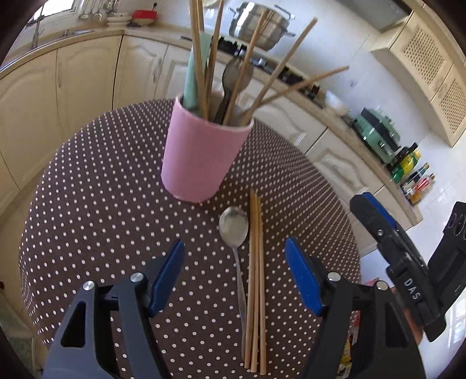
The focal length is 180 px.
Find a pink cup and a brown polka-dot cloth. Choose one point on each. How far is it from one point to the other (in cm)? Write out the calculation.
Pink cup: pixel (201, 149), depth: about 15.5 cm
Brown polka-dot cloth: pixel (102, 213), depth: about 15.5 cm
Offset in the image plane: about 12.8 cm
Depth offset = 15.5 - 15.5 = 0.0 cm
Distance = sqrt(offset in the image plane^2 + depth offset^2) = sqrt(12.8^2 + 0.0^2) = 12.8 cm
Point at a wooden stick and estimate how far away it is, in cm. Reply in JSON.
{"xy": [241, 71], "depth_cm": 14.7}
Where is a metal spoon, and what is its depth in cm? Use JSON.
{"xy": [233, 223], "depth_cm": 20.8}
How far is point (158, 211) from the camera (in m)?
0.189
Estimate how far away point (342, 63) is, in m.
0.751
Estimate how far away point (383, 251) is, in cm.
9.6
